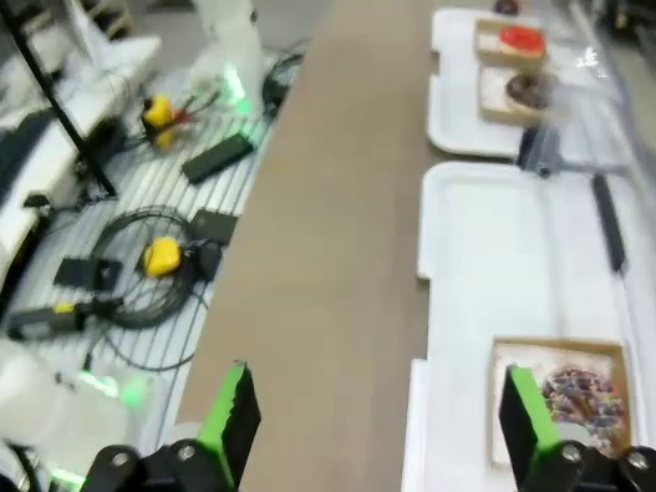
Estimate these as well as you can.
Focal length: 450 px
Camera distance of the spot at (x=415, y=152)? 62.9cm
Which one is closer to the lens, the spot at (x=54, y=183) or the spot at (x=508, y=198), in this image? the spot at (x=508, y=198)
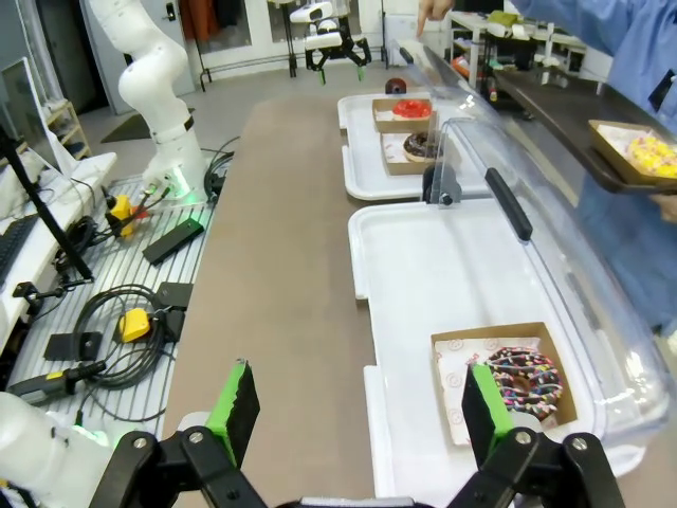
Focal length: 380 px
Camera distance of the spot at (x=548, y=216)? 31.8cm
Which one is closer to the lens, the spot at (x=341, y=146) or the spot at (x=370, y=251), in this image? the spot at (x=370, y=251)
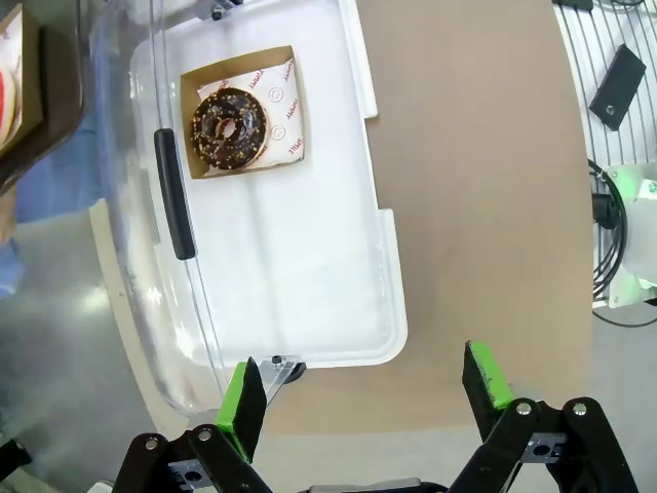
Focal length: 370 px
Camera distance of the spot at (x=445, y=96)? 37.8cm
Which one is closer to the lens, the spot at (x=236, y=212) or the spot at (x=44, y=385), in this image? the spot at (x=236, y=212)
